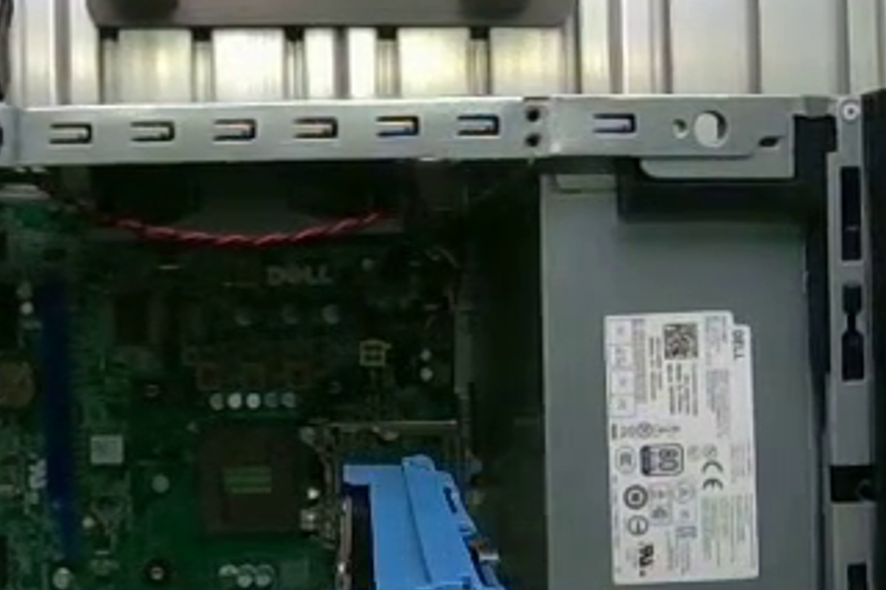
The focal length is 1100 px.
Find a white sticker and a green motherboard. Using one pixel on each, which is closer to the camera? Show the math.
White sticker: pixel (674, 367), depth ~ 31.5 cm
Green motherboard: pixel (114, 416), depth ~ 44.9 cm
Compare the depths: 31.5 < 44.9
Closer to the camera: white sticker
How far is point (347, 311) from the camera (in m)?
0.451
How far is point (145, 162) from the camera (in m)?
0.296
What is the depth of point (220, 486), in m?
0.450
